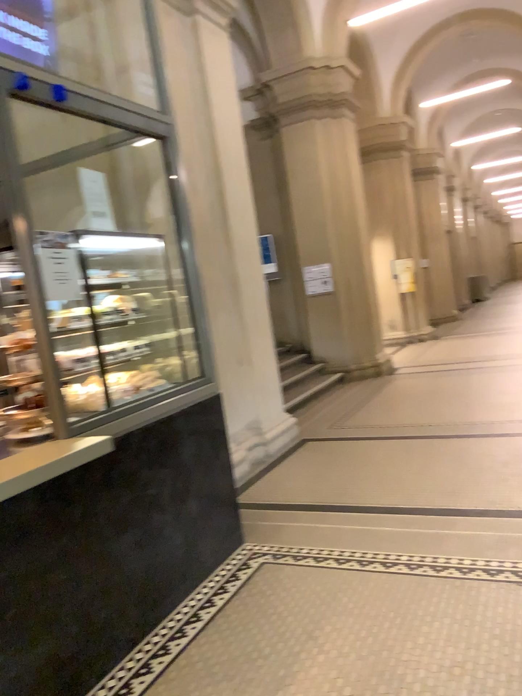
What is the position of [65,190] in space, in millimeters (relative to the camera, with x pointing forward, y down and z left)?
(4016, -1077, 1362)

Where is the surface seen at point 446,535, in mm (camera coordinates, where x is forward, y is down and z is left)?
(3160, 1033, -1001)

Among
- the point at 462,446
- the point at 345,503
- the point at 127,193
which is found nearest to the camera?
the point at 345,503

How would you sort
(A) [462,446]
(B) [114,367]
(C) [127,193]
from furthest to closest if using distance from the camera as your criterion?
(A) [462,446] → (C) [127,193] → (B) [114,367]

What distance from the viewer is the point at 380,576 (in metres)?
2.83

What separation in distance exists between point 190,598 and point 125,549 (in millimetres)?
525

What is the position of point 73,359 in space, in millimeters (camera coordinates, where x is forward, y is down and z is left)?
(2844, 63, 924)

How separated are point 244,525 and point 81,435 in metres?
1.64

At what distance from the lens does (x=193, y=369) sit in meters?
3.71

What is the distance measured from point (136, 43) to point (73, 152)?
1082mm

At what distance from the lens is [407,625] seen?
2410mm

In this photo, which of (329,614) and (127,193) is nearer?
(329,614)

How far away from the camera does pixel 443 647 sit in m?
2.24

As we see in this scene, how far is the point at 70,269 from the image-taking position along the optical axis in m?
2.57

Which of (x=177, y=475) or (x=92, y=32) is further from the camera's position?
(x=92, y=32)

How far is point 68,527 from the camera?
2303 mm

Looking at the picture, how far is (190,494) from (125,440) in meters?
0.62

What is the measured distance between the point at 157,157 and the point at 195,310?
1.43 meters

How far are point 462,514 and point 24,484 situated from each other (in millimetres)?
2507

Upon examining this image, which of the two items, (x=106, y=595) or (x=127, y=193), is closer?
(x=106, y=595)

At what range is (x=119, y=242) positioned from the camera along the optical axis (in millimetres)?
2959

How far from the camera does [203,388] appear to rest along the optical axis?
3.32m

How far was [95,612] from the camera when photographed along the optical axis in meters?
2.39
